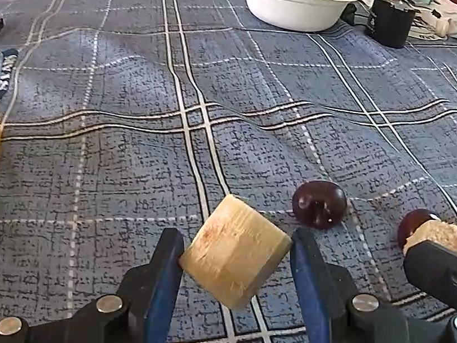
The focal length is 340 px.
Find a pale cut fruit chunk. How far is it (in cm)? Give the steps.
Position in the image: (238, 247)
Opposite edges: (206, 290), (262, 216)
Size in the image = √((262 − 206)² + (290 − 216)²) = 93 px
Physical size ≈ 3.0 cm
Depth = focal length × physical size ÷ size in the image = 340 × 3.0 ÷ 93 = 11.0 cm
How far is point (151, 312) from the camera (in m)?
0.076
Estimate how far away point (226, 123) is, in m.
0.229
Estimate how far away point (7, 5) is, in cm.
36.7
